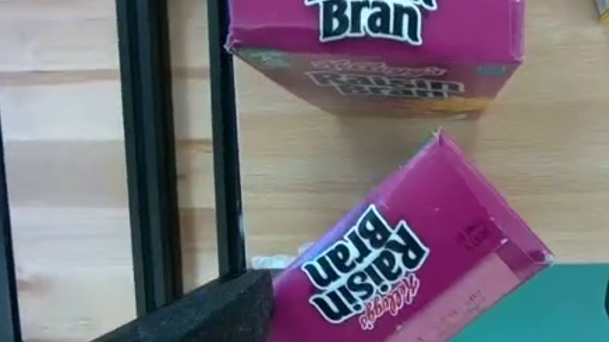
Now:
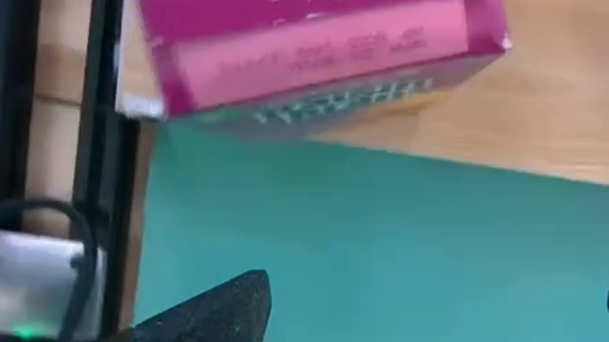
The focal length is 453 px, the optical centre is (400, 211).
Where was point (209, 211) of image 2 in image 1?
hidden
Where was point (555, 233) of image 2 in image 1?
out of view
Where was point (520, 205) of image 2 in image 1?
out of view
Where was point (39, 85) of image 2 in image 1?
[185, 241]
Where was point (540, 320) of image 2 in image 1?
out of view
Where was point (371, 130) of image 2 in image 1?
hidden
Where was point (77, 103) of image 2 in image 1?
[213, 250]
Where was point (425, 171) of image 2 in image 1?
hidden
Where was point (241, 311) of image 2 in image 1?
on the gripper
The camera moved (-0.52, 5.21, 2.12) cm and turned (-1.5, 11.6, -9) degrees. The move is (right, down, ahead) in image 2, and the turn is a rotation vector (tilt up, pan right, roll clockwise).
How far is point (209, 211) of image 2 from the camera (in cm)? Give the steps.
Match in image 1: hidden, so can't triangulate
Depth by eye ≈ 25.0 cm
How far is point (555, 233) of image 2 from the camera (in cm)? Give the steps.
Match in image 1: out of view, so can't triangulate
Depth by eye ≈ 27.6 cm
